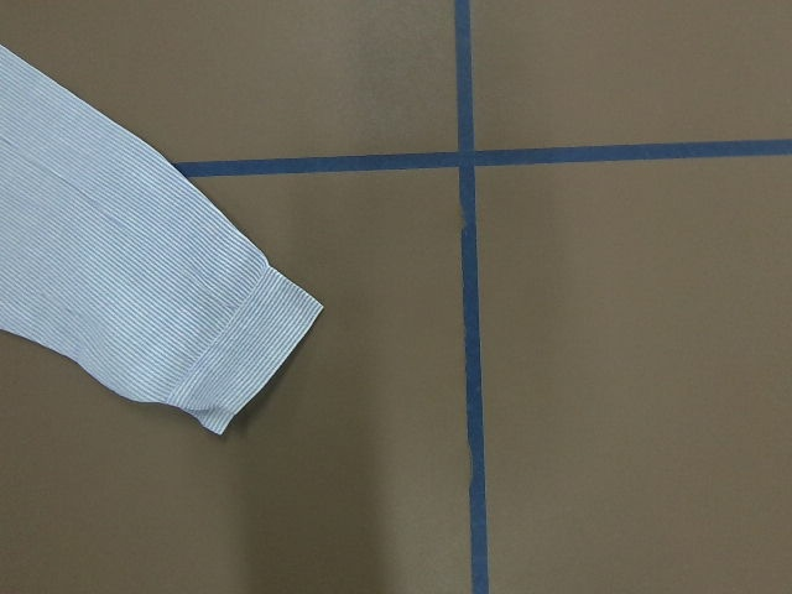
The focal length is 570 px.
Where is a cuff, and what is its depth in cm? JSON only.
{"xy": [274, 318], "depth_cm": 36.2}
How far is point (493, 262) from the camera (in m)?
0.364
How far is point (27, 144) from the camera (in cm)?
38.0
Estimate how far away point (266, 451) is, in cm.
36.1
